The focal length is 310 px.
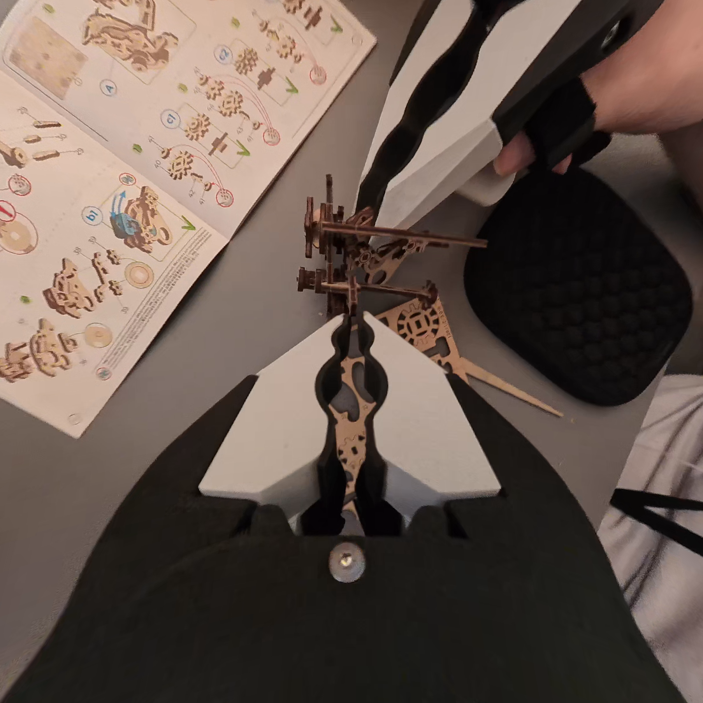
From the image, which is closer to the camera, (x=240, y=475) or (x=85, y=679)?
(x=85, y=679)

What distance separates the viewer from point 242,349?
20.4cm

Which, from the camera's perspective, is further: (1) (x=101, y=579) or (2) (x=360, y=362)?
(2) (x=360, y=362)

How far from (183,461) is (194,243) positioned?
15.6 cm

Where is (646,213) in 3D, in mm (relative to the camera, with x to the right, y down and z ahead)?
(229, -109, 238)

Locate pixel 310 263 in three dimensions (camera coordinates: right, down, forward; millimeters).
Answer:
(-27, -58, 203)

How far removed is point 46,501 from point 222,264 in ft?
0.59

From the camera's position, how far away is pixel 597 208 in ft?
0.69

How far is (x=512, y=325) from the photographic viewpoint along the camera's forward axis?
0.22 meters

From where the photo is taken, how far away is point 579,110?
0.12 m

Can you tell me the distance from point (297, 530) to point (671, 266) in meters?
0.33

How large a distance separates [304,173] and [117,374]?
0.17m

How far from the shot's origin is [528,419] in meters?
0.25

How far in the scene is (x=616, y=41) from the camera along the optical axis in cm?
9.4

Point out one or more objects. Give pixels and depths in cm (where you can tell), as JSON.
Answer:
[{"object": "flat cut-out sheet", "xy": [424, 333], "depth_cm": 21.9}, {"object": "grey bench", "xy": [234, 374]}, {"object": "wooden model", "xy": [347, 253], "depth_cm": 15.0}, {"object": "manual", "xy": [124, 172], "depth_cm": 17.6}]

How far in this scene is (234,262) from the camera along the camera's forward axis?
0.20 m

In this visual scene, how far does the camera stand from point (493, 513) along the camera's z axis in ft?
0.20
